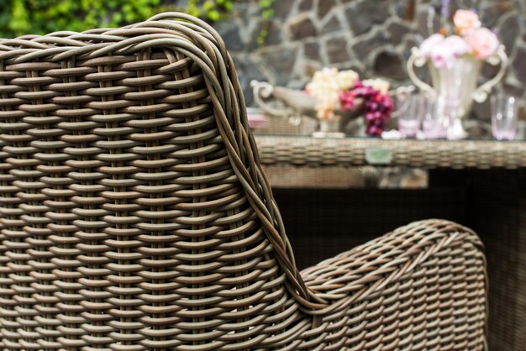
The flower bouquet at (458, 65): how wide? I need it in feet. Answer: 0.8 feet
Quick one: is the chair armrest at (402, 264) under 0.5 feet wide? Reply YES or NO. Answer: YES
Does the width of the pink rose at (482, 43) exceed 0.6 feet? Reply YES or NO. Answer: NO
